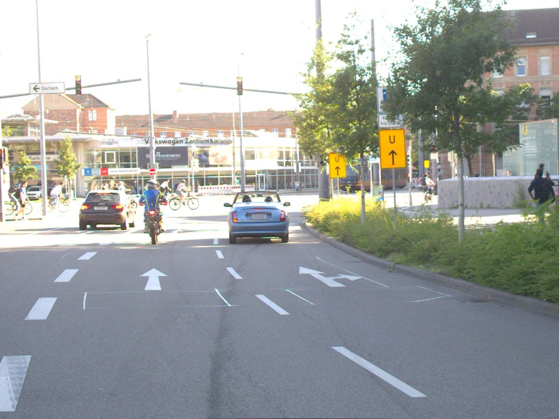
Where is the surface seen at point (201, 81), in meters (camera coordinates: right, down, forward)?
(-3.35, -5.49, 51.66)

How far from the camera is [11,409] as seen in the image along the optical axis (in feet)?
28.0

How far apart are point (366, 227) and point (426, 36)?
8895 mm

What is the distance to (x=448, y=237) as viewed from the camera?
22.1m

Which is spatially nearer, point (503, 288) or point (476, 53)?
point (503, 288)

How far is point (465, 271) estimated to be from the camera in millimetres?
18821

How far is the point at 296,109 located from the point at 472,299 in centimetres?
2893

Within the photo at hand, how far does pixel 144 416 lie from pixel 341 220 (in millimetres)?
26790

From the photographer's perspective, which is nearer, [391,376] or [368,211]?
[391,376]

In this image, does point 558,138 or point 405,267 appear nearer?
point 405,267

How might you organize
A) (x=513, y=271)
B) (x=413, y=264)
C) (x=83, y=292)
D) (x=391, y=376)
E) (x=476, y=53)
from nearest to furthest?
(x=391, y=376) → (x=513, y=271) → (x=83, y=292) → (x=476, y=53) → (x=413, y=264)

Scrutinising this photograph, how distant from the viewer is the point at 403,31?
20.2m

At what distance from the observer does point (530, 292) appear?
15.3 m

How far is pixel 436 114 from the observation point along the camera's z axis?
818 inches

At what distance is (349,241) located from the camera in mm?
30689

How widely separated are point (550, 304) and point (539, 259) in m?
0.66

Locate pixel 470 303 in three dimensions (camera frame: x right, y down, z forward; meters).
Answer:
(2.57, 1.26, 16.11)

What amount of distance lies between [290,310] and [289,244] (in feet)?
53.4

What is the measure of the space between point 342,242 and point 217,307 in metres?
15.7

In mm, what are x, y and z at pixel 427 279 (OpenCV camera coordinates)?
(2476, 1168, 20055)

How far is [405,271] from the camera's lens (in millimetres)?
22015

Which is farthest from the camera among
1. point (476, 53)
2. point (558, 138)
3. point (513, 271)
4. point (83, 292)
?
point (558, 138)

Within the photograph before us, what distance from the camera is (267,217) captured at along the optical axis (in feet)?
105
